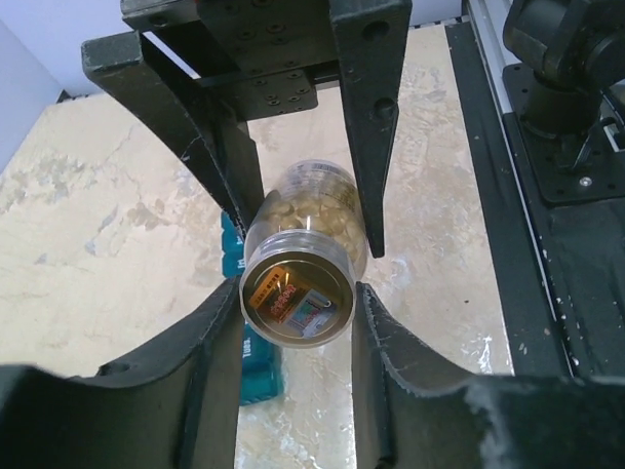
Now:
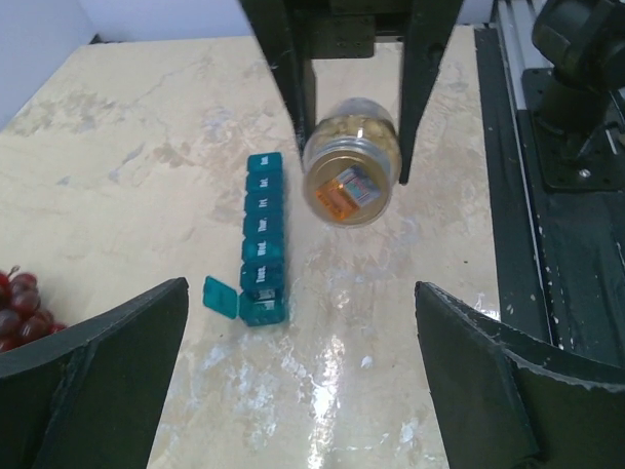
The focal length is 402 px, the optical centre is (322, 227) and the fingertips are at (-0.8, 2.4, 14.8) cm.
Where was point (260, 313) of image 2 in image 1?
[251, 390]
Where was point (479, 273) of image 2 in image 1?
[483, 313]
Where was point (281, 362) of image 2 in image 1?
[280, 445]
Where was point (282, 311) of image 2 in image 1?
[274, 385]
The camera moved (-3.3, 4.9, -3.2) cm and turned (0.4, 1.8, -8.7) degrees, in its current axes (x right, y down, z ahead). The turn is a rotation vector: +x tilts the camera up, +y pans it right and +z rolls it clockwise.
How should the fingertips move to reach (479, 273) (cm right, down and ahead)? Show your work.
Same point in image 1: (483, 313)
Lens distortion: small
Corrected for the turn = (483, 313) rotated by (-0.4, -1.8, 8.7) degrees = (454, 337)
Disparity in y = 337 − 273 = 64 px
Pixels from centre = 337 − 227 = 110 px
Depth = (focal length × move down − pixels from centre × move ahead) ÷ disparity = (402 × 4.9 − 110 × (-3.2)) ÷ 64 = (1969.8 − (-352)) ÷ 64 = 2321.8 ÷ 64 = 36.3 cm
Right of the camera ≈ 14.3 cm
Down from the camera ≈ 4.1 cm
Offset = (right, down, depth) − fingertips = (14.3, 4.1, 36.3) − (-0.8, 2.4, 14.8) = (15.1, 1.7, 21.5) cm
Would the fingertips close on that exact spot? no
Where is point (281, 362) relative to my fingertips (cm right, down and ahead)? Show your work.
Same point in image 1: (280, 445)
Lens distortion: small
Corrected for the turn = (280, 445) rotated by (-0.4, -1.8, 8.7) degrees = (234, 440)
Disparity in y = 440 − 362 = 78 px
Pixels from centre = 440 − 227 = 213 px
Depth = (focal length × move down − pixels from centre × move ahead) ÷ disparity = (402 × 4.9 − 213 × (-3.2)) ÷ 78 = (1969.8 − (-681.6)) ÷ 78 = 2651.4 ÷ 78 = 34.0 cm
Right of the camera = (x − centre x) × depth ÷ focal length = (281 − 322) × 34.0 ÷ 402 = -3.5 cm
Down from the camera = (y − centre y) × depth ÷ focal length = (362 − 227) × 34.0 ÷ 402 = 11.4 cm
Offset = (right, down, depth) − fingertips = (-3.5, 11.4, 34.0) − (-0.8, 2.4, 14.8) = (-2.7, 9.0, 19.2) cm
Would the fingertips close on that exact spot? no
